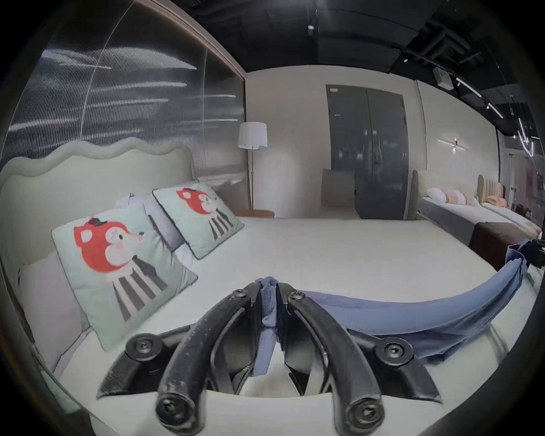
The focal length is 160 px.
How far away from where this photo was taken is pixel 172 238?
0.697m

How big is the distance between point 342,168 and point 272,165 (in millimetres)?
1135

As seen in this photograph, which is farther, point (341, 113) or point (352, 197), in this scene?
point (341, 113)

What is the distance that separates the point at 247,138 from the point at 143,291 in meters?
1.854

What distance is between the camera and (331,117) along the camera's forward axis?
2.134 m

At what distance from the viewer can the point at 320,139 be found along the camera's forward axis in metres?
2.281

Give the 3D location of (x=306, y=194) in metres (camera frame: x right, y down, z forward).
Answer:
(0.545, -0.385, 2.571)

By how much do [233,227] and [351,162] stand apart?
2.246 m

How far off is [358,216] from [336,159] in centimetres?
134.4

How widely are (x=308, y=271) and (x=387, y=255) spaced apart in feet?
1.247

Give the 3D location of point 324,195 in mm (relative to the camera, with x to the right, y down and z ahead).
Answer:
(567, -243, 1715)

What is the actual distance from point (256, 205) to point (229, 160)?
38.11 inches

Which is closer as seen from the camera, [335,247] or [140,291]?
[140,291]

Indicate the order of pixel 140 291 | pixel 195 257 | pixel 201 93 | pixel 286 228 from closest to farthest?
1. pixel 140 291
2. pixel 195 257
3. pixel 286 228
4. pixel 201 93

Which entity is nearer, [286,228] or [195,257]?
[195,257]

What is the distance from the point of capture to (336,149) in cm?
227.8

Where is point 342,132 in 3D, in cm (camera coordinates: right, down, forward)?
(109.5, -134.4, 217.6)

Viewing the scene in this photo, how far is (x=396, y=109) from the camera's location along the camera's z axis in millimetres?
1794

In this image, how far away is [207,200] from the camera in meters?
0.836

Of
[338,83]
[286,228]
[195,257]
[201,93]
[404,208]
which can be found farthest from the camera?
[404,208]

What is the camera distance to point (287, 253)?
0.684 metres

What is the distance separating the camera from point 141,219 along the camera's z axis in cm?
45.4

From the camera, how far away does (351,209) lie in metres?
1.560
